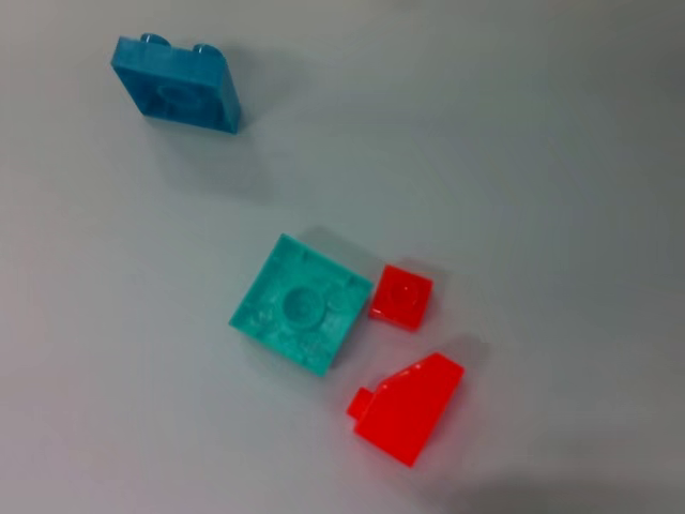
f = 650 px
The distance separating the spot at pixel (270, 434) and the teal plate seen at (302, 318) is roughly 1.4 inches.
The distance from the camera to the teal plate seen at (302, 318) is 7.6 inches.
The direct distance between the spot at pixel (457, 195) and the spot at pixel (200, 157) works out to 3.4 inches.
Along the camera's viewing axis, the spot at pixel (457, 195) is 8.3 inches out.
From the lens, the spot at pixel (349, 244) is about 8.2 inches away.
